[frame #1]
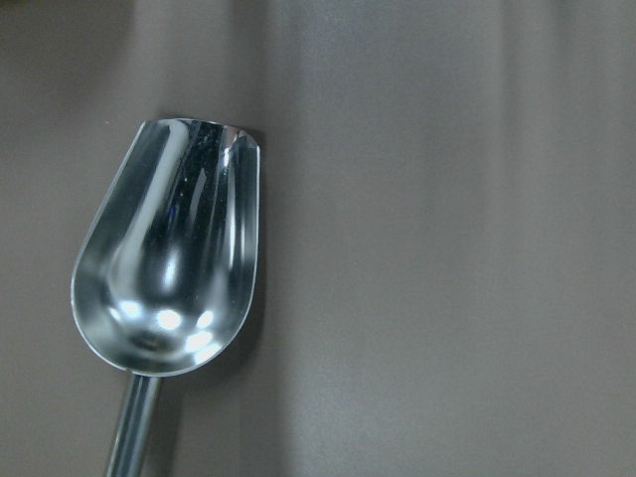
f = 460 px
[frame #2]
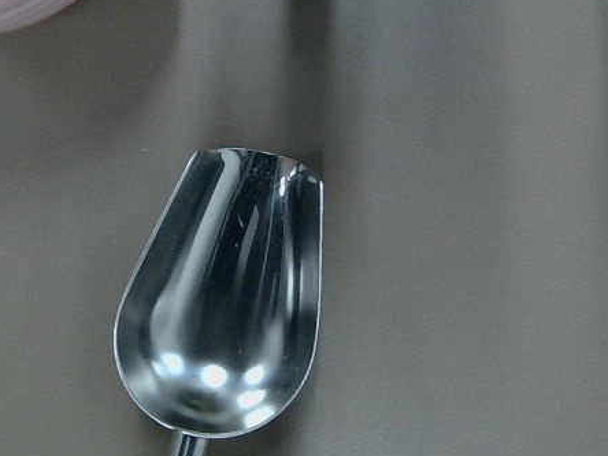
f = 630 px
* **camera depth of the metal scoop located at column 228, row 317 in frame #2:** 0.303 m
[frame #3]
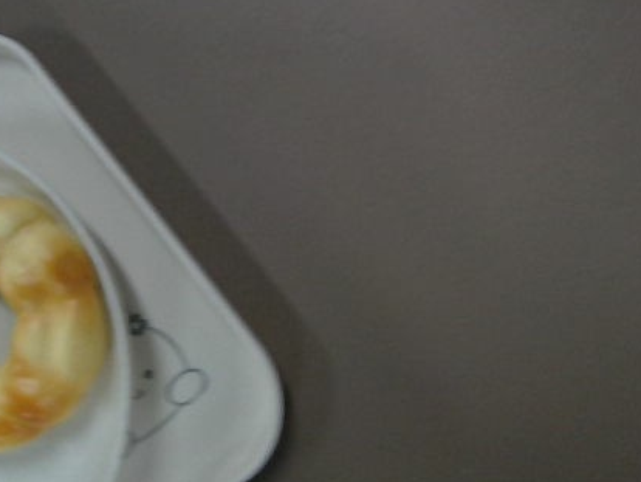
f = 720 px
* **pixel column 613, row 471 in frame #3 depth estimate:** 0.244 m
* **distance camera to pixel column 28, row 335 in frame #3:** 0.259 m
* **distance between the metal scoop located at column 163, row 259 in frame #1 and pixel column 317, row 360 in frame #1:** 0.110 m
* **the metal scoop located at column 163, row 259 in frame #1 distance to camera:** 0.247 m
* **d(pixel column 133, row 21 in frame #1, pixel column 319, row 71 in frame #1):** 0.116 m
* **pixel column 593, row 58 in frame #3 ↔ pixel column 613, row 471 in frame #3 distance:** 0.134 m
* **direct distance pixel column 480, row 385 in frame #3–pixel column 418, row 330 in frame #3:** 0.027 m
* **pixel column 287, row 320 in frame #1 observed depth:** 0.281 m
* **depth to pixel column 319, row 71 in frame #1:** 0.275 m
